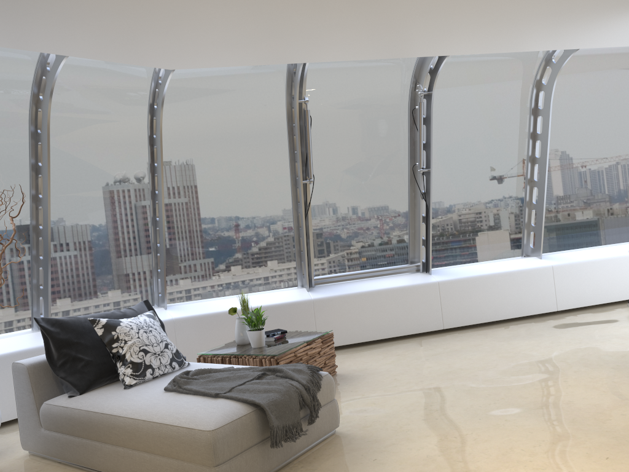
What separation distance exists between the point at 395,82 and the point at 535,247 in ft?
9.41

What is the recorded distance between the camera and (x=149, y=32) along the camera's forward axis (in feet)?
12.6

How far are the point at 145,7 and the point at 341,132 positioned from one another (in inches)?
125

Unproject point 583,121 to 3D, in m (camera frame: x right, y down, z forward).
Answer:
(3.45, -1.46, 6.98)

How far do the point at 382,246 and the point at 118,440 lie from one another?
13.8 feet

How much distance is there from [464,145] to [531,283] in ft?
6.22

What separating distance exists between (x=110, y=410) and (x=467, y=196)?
197 inches

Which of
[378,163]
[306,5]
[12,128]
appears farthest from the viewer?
[378,163]

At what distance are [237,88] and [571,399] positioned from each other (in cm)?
427

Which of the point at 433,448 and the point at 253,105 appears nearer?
the point at 433,448

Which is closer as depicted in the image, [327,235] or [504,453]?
[504,453]

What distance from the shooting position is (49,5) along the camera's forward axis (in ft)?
10.7

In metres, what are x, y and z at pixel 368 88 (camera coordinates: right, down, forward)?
(0.61, -1.67, 6.17)

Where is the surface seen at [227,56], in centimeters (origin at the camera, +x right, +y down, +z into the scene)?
(-72, -148, 450)

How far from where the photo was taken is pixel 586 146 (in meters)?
7.09

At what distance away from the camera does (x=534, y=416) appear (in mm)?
3582

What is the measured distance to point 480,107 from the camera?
6609 mm

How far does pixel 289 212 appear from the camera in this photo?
21.0ft

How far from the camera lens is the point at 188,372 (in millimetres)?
3723

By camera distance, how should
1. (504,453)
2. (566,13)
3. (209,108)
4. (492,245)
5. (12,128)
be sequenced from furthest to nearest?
(492,245) → (209,108) → (12,128) → (566,13) → (504,453)

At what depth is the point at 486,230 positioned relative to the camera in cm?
707

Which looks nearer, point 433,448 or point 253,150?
point 433,448

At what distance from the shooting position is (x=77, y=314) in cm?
568
